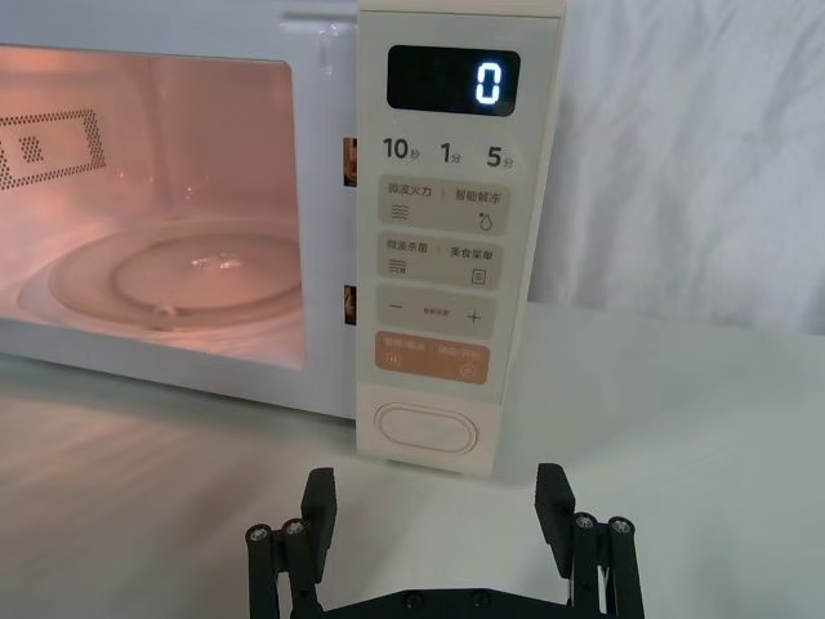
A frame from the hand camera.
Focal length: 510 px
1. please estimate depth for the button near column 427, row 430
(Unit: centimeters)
28.1 cm
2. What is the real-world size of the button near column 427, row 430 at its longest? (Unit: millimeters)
57 mm
